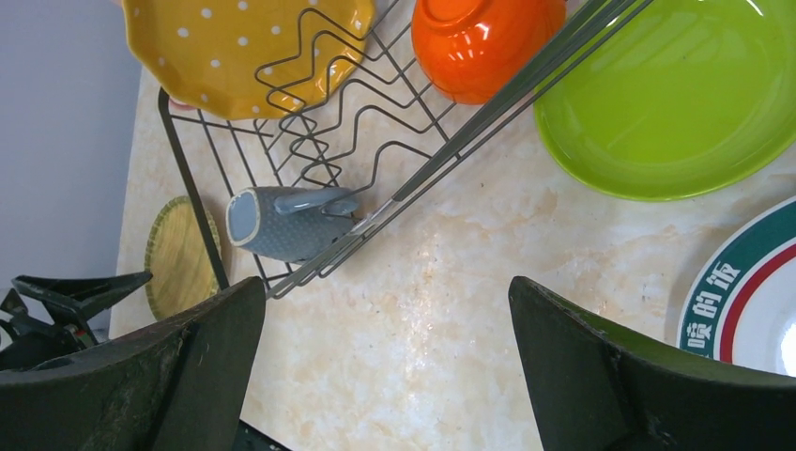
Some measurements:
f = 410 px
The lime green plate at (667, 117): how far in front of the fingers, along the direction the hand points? Something like 0.136 m.
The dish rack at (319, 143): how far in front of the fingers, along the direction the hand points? Something like 0.263 m.
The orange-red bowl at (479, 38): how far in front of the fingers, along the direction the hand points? Something like 0.179 m.
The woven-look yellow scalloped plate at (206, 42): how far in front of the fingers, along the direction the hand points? Something like 0.249 m.
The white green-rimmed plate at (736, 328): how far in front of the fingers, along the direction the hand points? Something like 0.022 m.
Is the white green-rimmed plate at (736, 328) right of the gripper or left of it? Easy: right.
